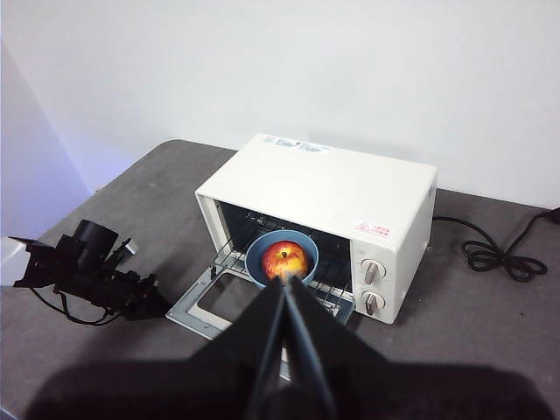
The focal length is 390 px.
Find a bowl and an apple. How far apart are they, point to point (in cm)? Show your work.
Bowl: at (254, 258), depth ≈ 64.7 cm
Apple: at (284, 258), depth ≈ 62.4 cm
Offset in the image plane ≈ 5.1 cm
Depth offset = 64.7 − 62.4 = 2.3 cm
Straight-line distance = √(offset in the image plane² + depth offset²) = √(5.1² + 2.3²) = 5.6 cm
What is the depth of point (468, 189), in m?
0.886
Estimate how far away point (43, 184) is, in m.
1.539
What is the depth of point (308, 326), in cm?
9.3
